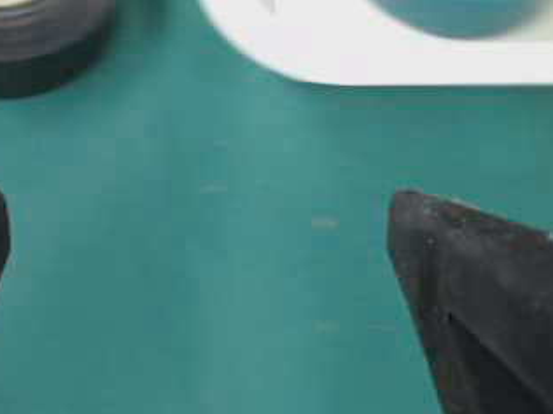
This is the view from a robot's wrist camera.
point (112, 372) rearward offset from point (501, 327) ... 15 cm.
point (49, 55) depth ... 29 cm.
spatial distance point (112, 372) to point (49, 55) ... 8 cm.
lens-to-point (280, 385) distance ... 27 cm.
